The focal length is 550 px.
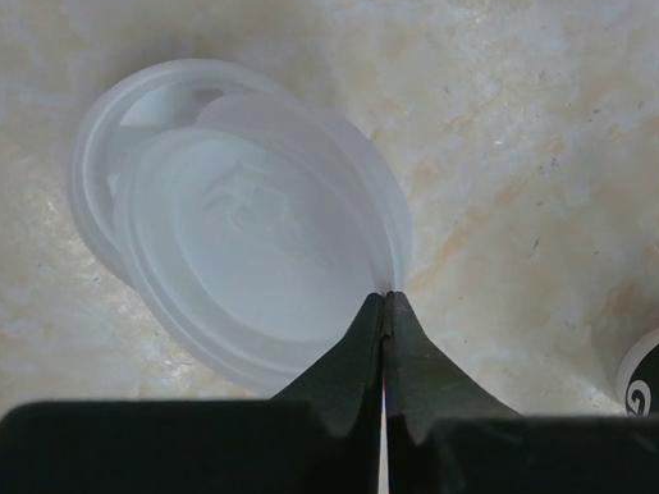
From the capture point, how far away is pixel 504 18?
21.2 centimetres

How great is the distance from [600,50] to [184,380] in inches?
9.06

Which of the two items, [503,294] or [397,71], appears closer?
[397,71]

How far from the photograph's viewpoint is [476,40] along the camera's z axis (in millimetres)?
213

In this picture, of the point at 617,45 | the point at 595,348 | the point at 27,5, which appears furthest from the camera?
the point at 595,348

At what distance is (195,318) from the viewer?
18.7cm

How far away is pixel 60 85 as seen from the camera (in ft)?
0.662

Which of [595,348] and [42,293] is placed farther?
[595,348]

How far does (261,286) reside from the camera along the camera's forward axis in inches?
7.20

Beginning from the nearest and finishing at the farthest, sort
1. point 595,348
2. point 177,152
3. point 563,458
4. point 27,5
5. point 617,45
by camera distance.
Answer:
point 563,458 → point 177,152 → point 27,5 → point 617,45 → point 595,348

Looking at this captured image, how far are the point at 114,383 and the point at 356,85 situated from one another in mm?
163

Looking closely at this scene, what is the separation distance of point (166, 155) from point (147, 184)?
0.036 feet

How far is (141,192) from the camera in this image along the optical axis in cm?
17.3

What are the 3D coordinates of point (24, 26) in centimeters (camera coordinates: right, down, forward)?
(-10.2, -7.4, 19.4)

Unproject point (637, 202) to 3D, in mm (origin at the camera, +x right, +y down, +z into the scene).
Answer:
(148, -21, 251)

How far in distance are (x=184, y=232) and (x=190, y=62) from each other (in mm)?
62

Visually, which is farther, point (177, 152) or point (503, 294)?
point (503, 294)

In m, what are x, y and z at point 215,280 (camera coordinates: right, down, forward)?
(-0.037, 0.011, 0.186)

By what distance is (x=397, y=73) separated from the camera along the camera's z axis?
0.215 metres

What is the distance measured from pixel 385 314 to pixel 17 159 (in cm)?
15.7

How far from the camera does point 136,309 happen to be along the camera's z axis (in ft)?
0.778

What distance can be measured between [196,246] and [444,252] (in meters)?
0.114

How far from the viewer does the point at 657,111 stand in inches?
9.24
